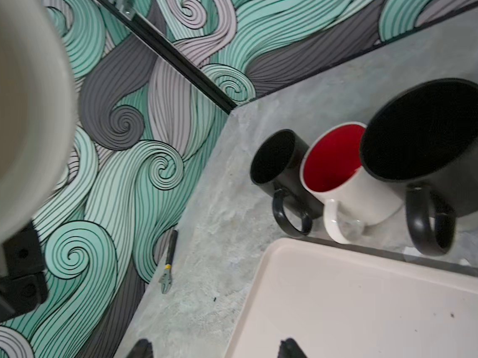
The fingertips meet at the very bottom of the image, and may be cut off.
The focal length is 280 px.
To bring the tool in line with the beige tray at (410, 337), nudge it right.
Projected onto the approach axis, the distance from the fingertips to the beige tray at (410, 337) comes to 10 cm.
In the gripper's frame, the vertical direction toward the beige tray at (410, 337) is down.
